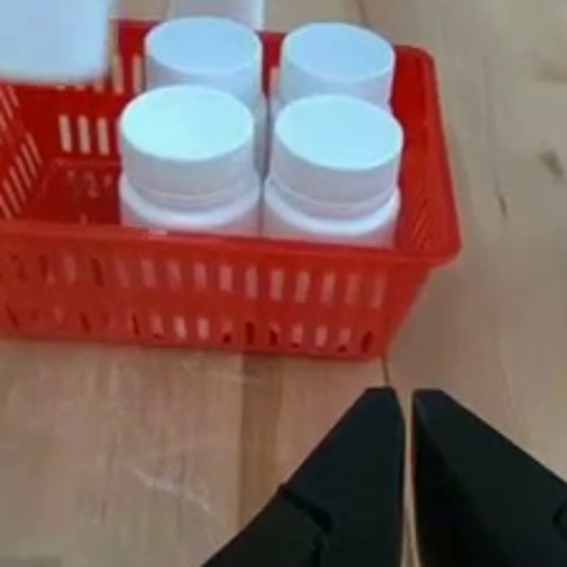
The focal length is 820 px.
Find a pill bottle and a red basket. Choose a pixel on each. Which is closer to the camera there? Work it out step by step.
Pill bottle: at (331, 205), depth ≈ 22.2 cm
Red basket: at (1, 185), depth ≈ 27.2 cm
Depths: 22.2 < 27.2
Closer: pill bottle
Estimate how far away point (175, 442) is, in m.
0.236
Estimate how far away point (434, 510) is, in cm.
8.9
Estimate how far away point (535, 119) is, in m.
0.376
